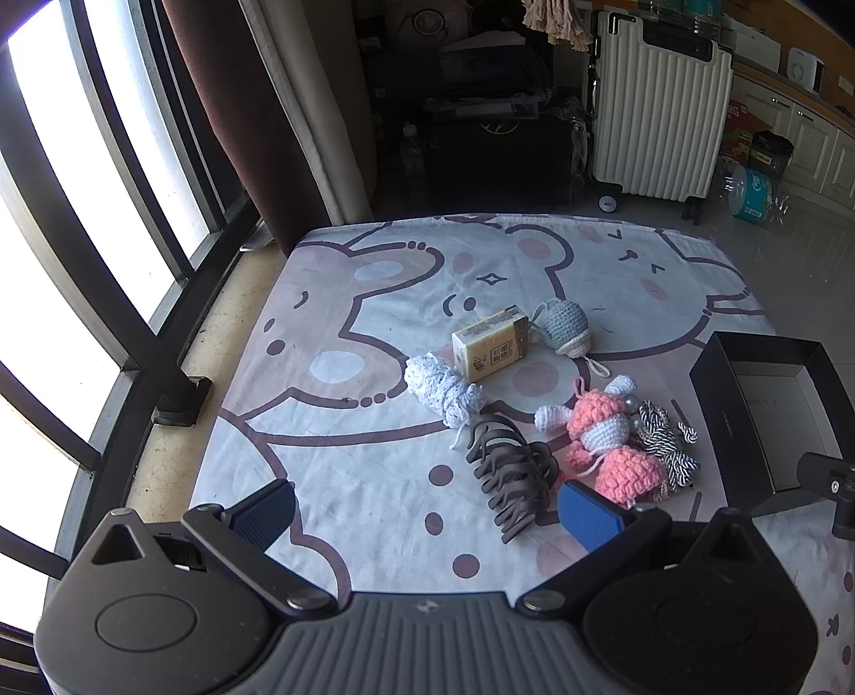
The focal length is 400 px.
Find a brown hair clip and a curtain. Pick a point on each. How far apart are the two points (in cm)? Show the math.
Brown hair clip: pixel (508, 475), depth ≈ 29.5 cm
Curtain: pixel (230, 117), depth ≈ 37.8 cm
Gap across the image ≈ 52.1 cm
Depth gap = 37.8 - 29.5 = 8.3 cm
Total distance = sqrt(gap across the image^2 + depth gap^2) = sqrt(52.1^2 + 8.3^2) = 52.8 cm
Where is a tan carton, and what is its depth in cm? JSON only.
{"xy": [492, 345], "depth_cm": 37.0}
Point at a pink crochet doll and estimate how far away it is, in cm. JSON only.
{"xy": [604, 433], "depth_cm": 30.7}
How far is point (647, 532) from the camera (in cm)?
7.8
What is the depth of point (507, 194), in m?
0.84
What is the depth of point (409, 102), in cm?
82.8
